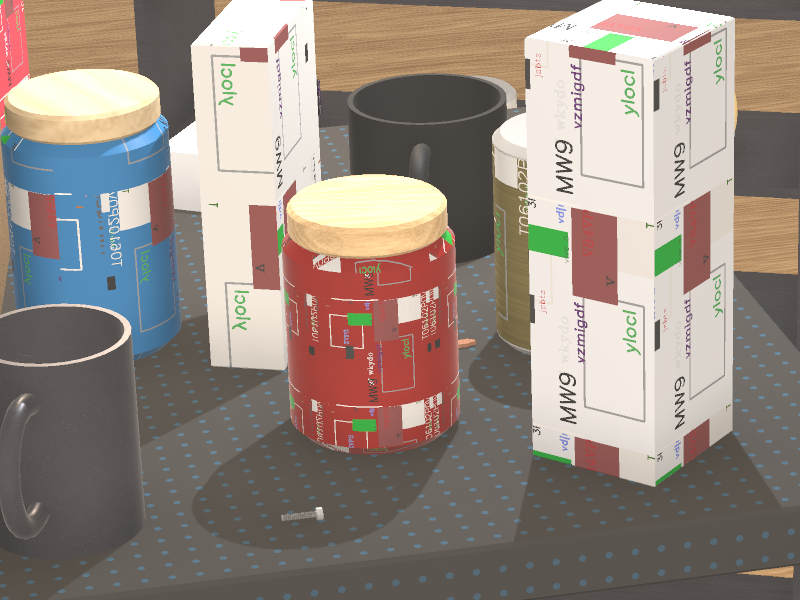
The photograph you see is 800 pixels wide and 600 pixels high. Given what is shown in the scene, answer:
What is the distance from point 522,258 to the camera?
1518 mm

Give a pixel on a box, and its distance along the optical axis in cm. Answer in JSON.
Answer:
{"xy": [631, 236], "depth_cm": 135.7}

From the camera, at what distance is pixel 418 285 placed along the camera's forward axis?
1.409 meters

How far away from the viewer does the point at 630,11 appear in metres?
1.385

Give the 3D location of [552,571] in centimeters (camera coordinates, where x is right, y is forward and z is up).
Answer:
(6.7, 136.0, -12.0)

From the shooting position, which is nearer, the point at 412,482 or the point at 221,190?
the point at 412,482

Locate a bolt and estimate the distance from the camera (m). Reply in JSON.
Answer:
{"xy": [302, 515], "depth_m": 1.376}

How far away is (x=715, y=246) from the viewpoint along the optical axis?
1399 mm

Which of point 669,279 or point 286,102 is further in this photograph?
point 286,102

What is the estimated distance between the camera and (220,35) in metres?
1.487

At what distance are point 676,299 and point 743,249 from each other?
229.4cm

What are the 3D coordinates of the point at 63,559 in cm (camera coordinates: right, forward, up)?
(-14.8, 135.2, -11.4)

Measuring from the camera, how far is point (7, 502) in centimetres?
130.3

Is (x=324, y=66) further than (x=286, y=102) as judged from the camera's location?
Yes

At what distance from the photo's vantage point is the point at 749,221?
12.263 feet

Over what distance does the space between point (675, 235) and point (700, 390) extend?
0.087 m

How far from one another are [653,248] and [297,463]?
0.204m

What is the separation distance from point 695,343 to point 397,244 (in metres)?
0.143

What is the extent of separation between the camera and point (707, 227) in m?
1.389
